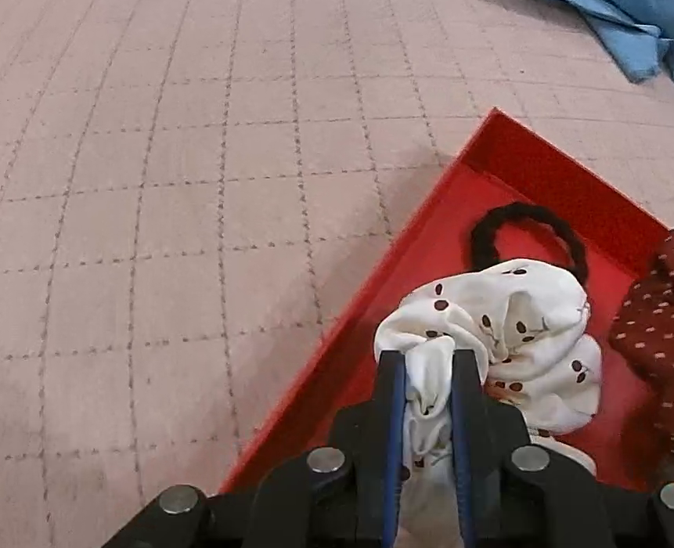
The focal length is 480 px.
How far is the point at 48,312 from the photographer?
0.508ft

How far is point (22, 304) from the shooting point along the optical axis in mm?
154

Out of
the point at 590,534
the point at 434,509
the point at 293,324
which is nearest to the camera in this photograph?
the point at 590,534

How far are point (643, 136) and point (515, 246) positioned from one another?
182 mm

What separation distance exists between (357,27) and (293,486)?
0.28 m

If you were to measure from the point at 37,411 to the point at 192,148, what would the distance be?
12.8 centimetres

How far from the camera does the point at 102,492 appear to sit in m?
0.13

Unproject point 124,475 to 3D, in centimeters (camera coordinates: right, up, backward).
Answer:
(-7.0, -6.4, -13.3)

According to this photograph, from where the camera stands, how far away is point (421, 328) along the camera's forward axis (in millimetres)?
122

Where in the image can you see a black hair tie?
(513,226)

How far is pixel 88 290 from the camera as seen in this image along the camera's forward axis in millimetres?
163

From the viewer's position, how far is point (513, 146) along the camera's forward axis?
0.20 m

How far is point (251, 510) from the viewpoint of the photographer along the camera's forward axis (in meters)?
0.07

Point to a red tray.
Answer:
(434, 216)

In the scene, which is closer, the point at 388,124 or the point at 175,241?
the point at 175,241

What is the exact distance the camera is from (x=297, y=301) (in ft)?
0.57

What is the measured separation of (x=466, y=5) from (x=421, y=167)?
19.2 centimetres

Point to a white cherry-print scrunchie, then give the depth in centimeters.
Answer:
[513, 317], 12.4 centimeters

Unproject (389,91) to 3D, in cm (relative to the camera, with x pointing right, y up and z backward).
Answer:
(2.6, 9.9, -24.7)

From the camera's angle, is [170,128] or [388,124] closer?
[170,128]
